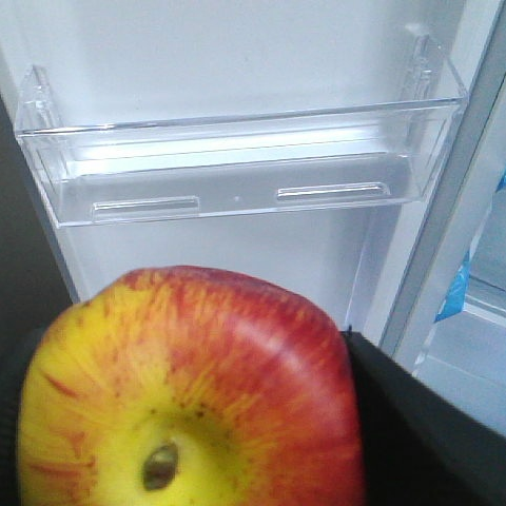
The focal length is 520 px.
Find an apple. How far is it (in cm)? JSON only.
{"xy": [195, 385], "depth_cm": 8.8}
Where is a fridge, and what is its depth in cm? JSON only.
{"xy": [317, 148], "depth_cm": 41.7}
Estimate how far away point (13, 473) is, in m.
0.09
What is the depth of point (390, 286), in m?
0.54
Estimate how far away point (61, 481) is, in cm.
8.5
